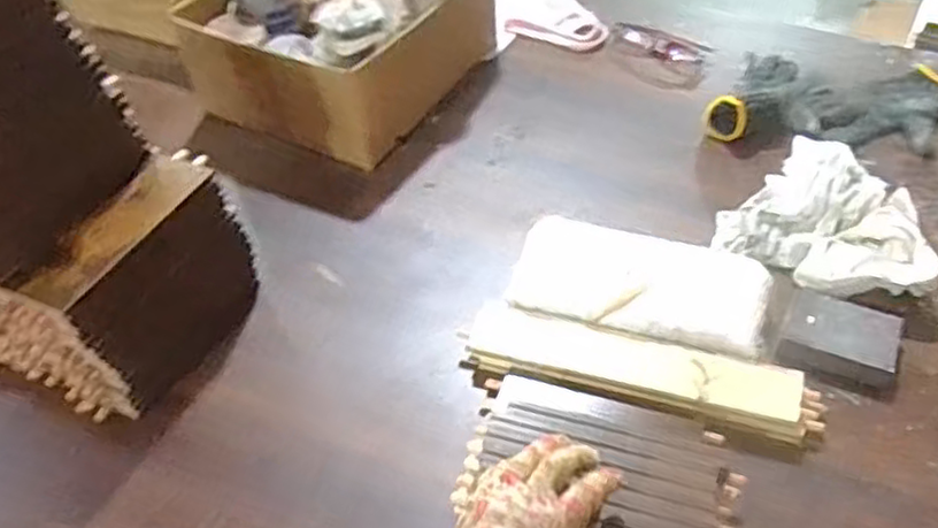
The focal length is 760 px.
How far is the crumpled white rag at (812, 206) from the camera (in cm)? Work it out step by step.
Edges: (743, 201), (934, 285)
Physical size ≈ 21.5 cm
Apparent size = √((934 − 743)² + (285 − 201)²) = 209 px
Depth = focal length × physical size ÷ apparent size = 760 × 21.5 ÷ 209 = 78.2 cm
